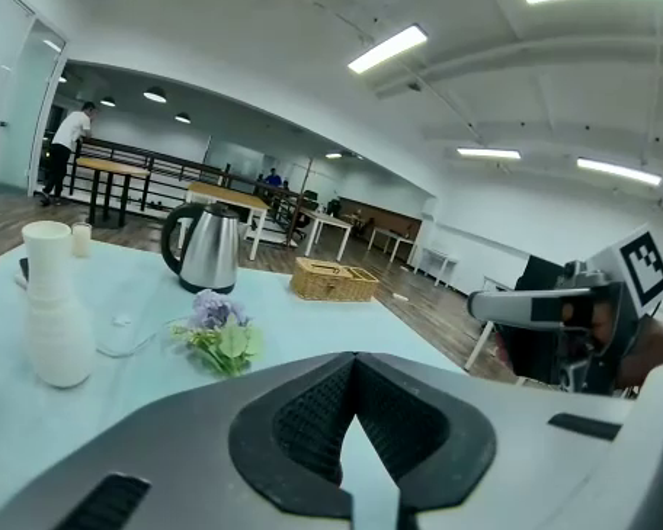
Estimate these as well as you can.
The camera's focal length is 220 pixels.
### What's the range from the camera to the point at (234, 202)? A rough figure will do.
236 cm

### Looking at this photo, what's the depth of the point at (448, 214)? A rough figure will do.
476 cm

### How far back from the lens is the flowers at (218, 333)? A rough figure will do.
33 cm

### Could you check which is nearer to the camera, the point at (276, 333) or the point at (336, 296)?
the point at (276, 333)

### Estimate the camera's range to the point at (186, 291). A rough figure will do.
50 cm

### How far from the camera would you say the point at (349, 50) is? A rough figure will do.
232 cm

